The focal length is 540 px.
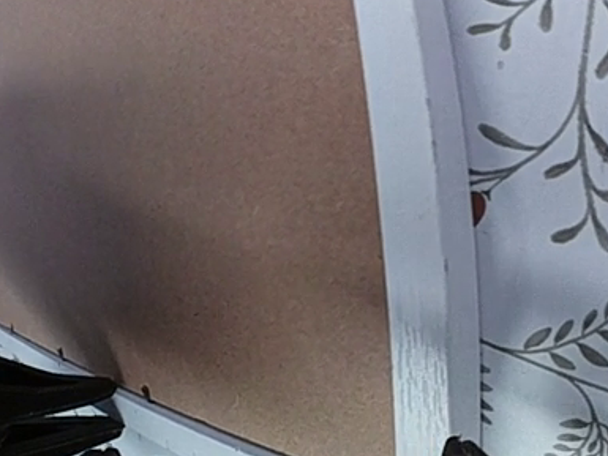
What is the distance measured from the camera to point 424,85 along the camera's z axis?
0.107 meters

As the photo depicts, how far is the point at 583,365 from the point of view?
0.101 m

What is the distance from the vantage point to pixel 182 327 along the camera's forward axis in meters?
0.186

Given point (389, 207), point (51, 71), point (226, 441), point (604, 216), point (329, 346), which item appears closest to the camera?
point (604, 216)

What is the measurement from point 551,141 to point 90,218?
19.5cm

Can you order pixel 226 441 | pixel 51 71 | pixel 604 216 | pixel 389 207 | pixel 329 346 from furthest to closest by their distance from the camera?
pixel 51 71
pixel 226 441
pixel 329 346
pixel 389 207
pixel 604 216

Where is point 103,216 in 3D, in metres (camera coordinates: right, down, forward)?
(-0.086, -0.004, 0.220)

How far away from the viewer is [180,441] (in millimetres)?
192

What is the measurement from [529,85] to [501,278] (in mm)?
41

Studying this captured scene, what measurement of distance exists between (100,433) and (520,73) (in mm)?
213

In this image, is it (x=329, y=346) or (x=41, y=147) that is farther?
(x=41, y=147)

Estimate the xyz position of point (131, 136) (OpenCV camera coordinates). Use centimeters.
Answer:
(-6.6, -3.5, 19.7)

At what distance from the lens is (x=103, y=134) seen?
213mm

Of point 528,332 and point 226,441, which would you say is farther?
point 226,441

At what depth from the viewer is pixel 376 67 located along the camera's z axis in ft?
0.374

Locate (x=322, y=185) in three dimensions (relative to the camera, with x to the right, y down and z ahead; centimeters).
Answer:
(0.5, -1.1, 13.4)

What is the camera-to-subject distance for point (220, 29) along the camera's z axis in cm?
15.5

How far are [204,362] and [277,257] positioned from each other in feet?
0.182

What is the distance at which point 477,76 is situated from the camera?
0.110 meters

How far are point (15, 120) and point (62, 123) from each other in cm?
8.4

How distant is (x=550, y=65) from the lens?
0.324 feet

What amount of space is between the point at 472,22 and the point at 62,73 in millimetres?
206

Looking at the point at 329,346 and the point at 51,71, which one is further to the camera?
the point at 51,71
